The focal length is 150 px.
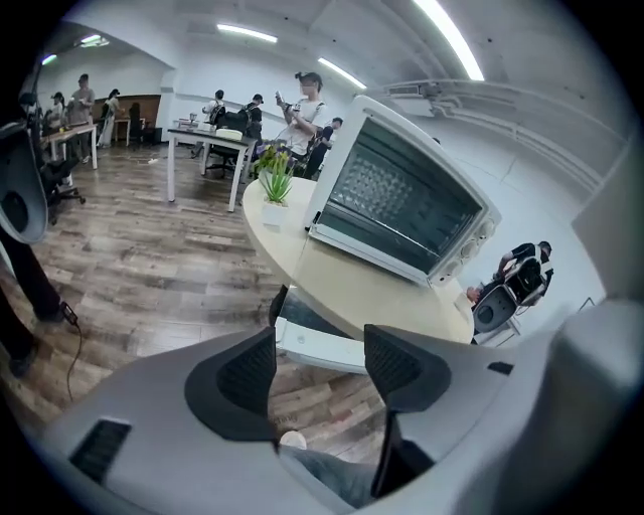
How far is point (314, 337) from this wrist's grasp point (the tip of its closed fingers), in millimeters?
54

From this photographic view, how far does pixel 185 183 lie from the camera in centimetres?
154.7

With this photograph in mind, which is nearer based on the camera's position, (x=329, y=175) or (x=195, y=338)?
(x=329, y=175)

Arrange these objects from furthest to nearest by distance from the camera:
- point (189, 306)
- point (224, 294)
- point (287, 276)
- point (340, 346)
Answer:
point (224, 294) > point (189, 306) > point (287, 276) > point (340, 346)

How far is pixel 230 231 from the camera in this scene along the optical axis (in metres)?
1.282

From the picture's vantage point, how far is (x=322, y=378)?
0.714 m

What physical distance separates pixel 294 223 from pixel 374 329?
0.293 metres

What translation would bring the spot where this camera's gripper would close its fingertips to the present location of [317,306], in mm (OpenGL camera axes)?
(-13, -16, -88)

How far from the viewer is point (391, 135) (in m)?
0.206

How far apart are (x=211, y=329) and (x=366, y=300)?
2.844ft

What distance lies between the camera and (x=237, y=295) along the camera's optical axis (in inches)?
35.33

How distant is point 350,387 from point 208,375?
1.033 m

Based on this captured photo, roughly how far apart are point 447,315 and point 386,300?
0.228 meters

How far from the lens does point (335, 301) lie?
0.209 m

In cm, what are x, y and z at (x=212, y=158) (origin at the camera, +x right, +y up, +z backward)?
(-204.1, 182.0, -222.7)

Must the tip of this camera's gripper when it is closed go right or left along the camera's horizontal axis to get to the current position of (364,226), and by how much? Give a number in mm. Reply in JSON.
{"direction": "right", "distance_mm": 90}

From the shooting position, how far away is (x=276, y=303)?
0.905m

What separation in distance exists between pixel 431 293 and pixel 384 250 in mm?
194

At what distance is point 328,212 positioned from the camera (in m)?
0.307

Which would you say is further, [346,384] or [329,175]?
[346,384]

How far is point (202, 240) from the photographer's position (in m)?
1.057

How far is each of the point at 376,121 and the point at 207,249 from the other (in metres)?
1.294

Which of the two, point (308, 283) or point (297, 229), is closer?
point (308, 283)

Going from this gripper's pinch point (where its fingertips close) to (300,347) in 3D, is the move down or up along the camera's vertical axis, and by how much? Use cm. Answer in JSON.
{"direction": "down", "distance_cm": 3.8}

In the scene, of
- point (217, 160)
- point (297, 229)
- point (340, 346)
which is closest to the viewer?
point (340, 346)

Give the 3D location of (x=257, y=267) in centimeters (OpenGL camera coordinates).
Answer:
(-49.9, -9.8, -113.3)

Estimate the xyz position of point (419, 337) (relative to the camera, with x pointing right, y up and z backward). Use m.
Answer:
(0.048, -0.041, -0.061)
